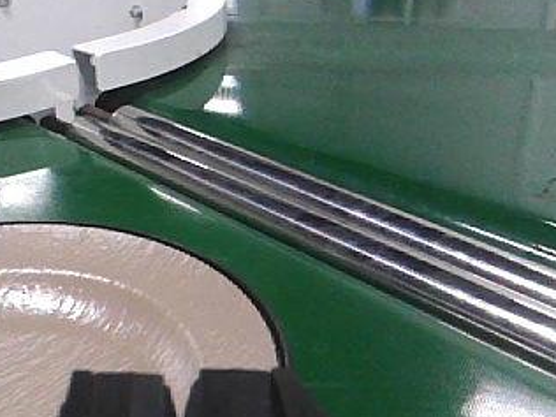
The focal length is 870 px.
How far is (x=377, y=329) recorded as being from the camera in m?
0.413

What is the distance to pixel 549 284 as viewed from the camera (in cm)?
45.7

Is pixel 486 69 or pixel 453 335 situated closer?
pixel 453 335

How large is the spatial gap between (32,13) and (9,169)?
0.581 m

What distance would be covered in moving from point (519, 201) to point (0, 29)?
30.40 inches

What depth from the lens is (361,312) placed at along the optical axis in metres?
0.426

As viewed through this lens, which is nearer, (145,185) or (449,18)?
(145,185)

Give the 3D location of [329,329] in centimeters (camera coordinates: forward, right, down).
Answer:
(41.1, 2.4, 5.7)

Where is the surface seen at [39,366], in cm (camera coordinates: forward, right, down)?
(34.1, -9.5, 6.4)

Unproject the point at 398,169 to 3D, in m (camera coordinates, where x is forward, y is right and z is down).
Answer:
(0.590, 0.079, -0.026)

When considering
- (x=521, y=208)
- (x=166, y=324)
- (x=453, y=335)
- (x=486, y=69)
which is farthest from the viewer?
(x=486, y=69)

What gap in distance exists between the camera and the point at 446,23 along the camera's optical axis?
92.8cm

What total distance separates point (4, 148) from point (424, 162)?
0.290 m

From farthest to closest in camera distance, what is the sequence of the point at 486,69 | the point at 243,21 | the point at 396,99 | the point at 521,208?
the point at 243,21 → the point at 486,69 → the point at 396,99 → the point at 521,208

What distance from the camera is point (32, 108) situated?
0.651 meters

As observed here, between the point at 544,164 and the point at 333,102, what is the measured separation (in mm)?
175

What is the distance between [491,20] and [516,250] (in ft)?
1.683

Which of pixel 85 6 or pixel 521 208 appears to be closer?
pixel 521 208

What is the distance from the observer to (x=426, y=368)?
38.7 centimetres

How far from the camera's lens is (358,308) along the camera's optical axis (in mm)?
429

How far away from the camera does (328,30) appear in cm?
90.4

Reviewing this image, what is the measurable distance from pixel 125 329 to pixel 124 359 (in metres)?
0.017

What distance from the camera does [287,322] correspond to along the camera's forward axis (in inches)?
16.35
